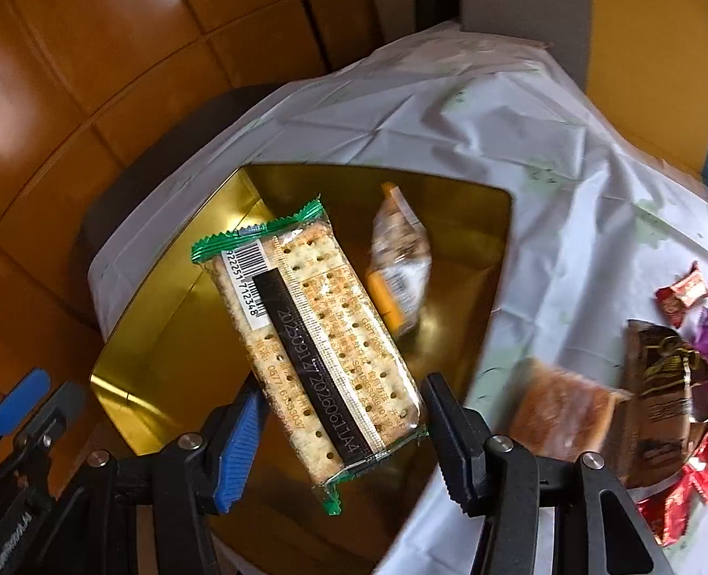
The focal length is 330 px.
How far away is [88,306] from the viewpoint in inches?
27.50

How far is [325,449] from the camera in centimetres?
9.3

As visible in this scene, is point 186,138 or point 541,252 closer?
point 541,252

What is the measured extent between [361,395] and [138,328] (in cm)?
25.9

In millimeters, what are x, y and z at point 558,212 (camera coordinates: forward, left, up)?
(241, -177, 65)

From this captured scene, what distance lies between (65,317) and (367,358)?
957mm

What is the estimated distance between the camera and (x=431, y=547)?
14.6 centimetres

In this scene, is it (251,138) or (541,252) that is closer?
(541,252)

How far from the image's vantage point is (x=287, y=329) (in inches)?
4.13

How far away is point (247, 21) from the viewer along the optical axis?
69.2cm

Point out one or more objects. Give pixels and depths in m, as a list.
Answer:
- tablecloth (562, 174): 0.264 m
- gold tin (155, 346): 0.279 m
- green-edged cracker packet (313, 340): 0.104 m

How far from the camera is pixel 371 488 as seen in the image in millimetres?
174

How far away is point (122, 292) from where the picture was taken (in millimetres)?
345

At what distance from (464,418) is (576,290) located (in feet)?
0.62

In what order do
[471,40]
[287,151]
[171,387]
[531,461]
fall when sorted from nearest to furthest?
[531,461], [171,387], [287,151], [471,40]

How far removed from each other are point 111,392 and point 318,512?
21.0cm

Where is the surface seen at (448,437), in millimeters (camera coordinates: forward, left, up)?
(81, -26, -41)

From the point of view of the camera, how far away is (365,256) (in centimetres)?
26.9
